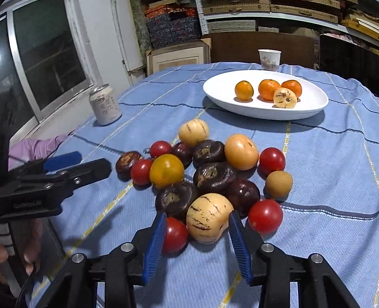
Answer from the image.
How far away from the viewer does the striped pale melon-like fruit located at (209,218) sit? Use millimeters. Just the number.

114

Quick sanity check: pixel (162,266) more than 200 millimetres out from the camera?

No

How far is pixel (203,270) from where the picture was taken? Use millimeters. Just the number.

114

